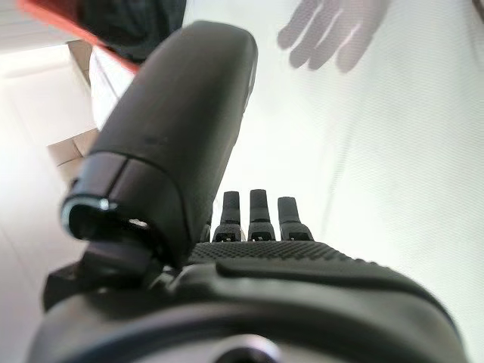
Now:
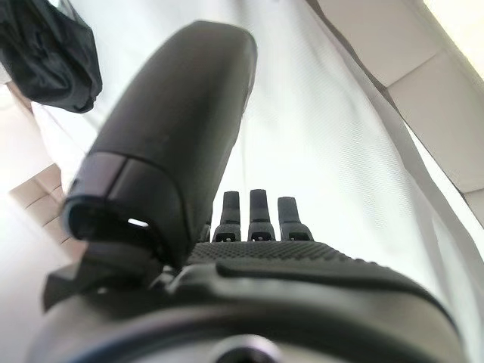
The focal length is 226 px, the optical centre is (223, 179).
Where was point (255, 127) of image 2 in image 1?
[371, 122]
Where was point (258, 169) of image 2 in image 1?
[356, 177]
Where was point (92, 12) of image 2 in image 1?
out of view
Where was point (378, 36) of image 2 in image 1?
out of view
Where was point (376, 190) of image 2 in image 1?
out of view
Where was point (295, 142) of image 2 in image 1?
[425, 151]
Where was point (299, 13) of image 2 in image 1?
out of view
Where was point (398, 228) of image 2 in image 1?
out of view
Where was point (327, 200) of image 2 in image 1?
[447, 235]
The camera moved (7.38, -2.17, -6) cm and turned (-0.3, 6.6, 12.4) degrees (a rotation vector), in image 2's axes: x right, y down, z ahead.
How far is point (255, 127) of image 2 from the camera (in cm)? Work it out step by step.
Same point in image 1: (371, 122)
Lens distortion: small
Corrected for the turn = (371, 122) rotated by (0.3, -6.6, -12.4) degrees = (322, 98)
Shift in x = 322 - 255 = 67 px
Pixels from centre = 322 - 223 = 99 px
Depth = (focal length × move right - pixels from centre × move ahead) / shift = (226 × 7.38 - 99 × (-6)) / 67 = (1667.88 - (-594)) / 67 = 2261.88 / 67 = 33.8 cm
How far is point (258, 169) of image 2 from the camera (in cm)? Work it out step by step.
Same point in image 1: (356, 177)
Lens distortion: small
Corrected for the turn = (356, 177) rotated by (0.3, -6.6, -12.4) degrees = (320, 152)
Shift in x = 320 - 258 = 62 px
Pixels from centre = 320 - 223 = 97 px
Depth = (focal length × move right - pixels from centre × move ahead) / shift = (226 × 7.38 - 97 × (-6)) / 62 = (1667.88 - (-582)) / 62 = 2249.88 / 62 = 36.3 cm
